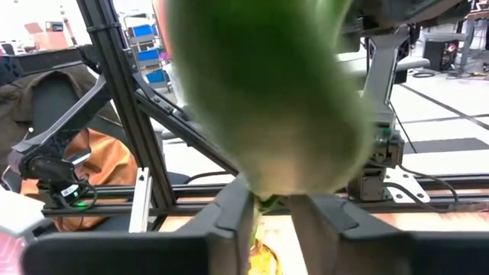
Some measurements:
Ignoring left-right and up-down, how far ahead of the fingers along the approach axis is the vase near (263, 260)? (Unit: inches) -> Roughly 3.2 inches ahead of the tips.
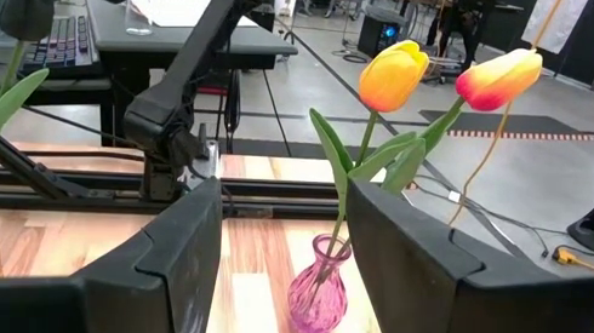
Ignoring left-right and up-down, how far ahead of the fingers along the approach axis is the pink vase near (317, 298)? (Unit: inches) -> Roughly 8.5 inches ahead of the tips.
